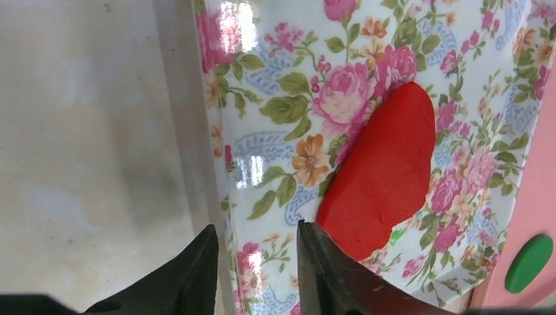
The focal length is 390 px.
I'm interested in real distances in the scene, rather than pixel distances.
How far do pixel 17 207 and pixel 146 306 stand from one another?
80mm

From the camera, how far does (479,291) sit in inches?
12.78

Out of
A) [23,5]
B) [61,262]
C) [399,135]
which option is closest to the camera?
[23,5]

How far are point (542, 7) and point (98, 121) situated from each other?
0.799 ft

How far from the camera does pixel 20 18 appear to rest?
108 millimetres

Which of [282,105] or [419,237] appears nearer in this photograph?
[282,105]

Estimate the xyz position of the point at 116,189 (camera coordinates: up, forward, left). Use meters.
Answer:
(-0.012, 0.138, 0.058)

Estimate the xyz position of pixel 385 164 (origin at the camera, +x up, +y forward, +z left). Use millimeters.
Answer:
(-4, 192, -52)

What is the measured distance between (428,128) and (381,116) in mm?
33

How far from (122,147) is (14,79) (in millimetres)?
37

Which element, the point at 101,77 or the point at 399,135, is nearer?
the point at 101,77

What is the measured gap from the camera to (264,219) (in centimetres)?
17.7

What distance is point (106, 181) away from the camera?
0.136 meters

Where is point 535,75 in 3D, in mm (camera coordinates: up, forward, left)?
(49, 244, -155)

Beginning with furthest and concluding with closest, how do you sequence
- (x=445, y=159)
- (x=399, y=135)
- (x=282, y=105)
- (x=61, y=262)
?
(x=445, y=159) > (x=399, y=135) > (x=282, y=105) > (x=61, y=262)

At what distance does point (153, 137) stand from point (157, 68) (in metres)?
0.024

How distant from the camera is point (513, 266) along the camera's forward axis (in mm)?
348

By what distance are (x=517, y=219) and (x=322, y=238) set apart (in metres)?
0.268

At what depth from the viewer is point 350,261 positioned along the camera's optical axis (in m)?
0.104

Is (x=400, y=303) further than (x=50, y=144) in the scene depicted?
No

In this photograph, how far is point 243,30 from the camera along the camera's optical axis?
5.60 inches

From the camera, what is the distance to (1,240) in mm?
123

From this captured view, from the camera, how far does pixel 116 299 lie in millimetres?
74
